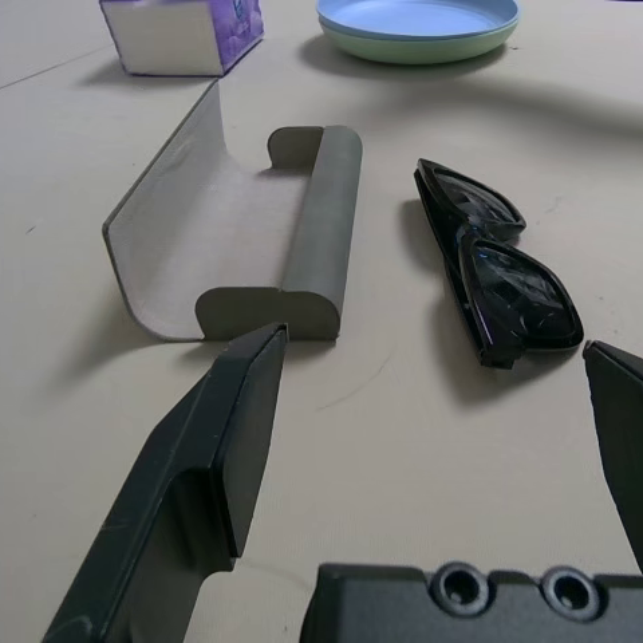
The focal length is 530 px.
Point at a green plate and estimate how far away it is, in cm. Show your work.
Location: (362, 47)
Opposite edges: (335, 44), (504, 42)
Size in the image = sqrt((504 - 335)^2 + (44 - 42)^2) = 169 px
Actual size ≈ 15.2 cm
Depth = focal length * actual size / size in the image = 530 * 15.2 / 169 = 47.7 cm
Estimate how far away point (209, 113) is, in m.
0.282
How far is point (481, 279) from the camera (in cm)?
21.9
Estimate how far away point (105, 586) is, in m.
0.063
